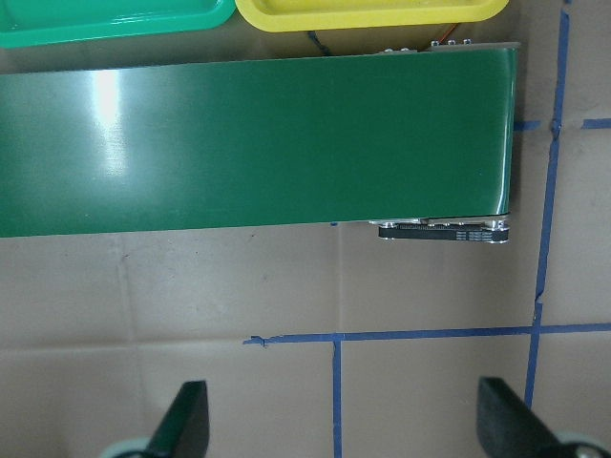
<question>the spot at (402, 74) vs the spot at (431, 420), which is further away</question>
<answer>The spot at (431, 420)</answer>
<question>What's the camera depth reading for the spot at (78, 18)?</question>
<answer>0.44 m</answer>
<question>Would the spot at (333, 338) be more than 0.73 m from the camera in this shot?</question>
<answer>No</answer>
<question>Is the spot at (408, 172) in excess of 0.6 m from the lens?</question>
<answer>No</answer>
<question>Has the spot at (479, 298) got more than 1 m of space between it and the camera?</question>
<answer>No</answer>
